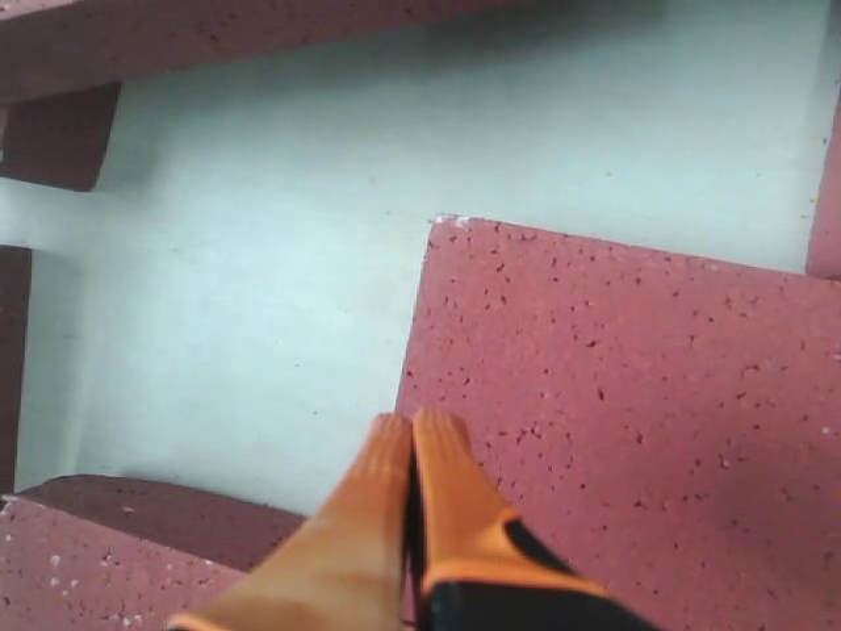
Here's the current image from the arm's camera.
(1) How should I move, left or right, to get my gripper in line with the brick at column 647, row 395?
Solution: right
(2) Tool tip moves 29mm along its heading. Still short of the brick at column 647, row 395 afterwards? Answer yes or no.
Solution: yes
